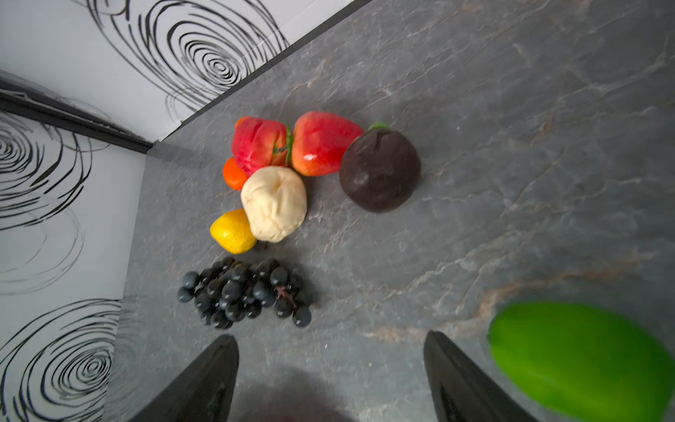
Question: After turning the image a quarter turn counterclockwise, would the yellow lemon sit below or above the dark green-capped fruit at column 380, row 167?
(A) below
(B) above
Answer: (A)

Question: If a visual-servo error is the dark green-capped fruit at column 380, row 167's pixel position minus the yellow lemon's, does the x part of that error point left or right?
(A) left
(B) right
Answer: (B)

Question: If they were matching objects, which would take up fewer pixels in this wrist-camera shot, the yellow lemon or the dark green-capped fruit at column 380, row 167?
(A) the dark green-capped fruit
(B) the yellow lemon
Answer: (B)

